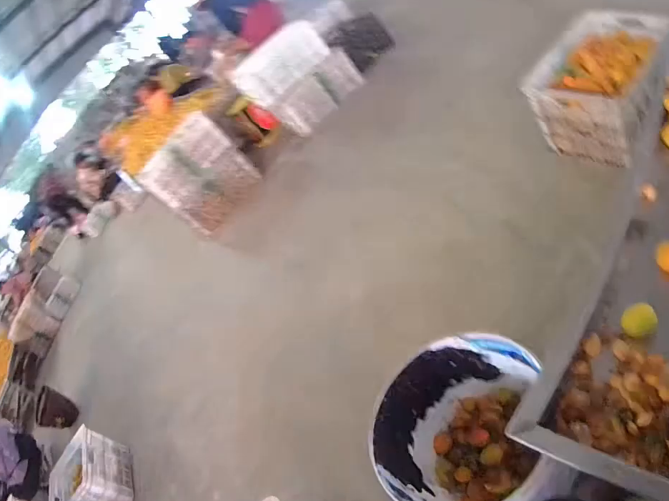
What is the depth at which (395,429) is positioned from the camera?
72.6 centimetres

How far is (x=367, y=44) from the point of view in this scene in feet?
8.571

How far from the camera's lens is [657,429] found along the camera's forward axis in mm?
352

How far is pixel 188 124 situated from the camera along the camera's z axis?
2378 millimetres

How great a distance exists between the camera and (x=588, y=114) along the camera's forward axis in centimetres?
100.3

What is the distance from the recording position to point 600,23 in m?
1.226

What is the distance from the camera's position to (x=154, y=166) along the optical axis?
2.533 m

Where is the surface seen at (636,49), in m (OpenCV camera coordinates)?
(0.900, -0.670, 1.024)

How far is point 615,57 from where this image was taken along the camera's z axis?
1057mm

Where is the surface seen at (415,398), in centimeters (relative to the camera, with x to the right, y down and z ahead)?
(14.3, 26.9, 75.2)

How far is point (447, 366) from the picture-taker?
74.8 centimetres
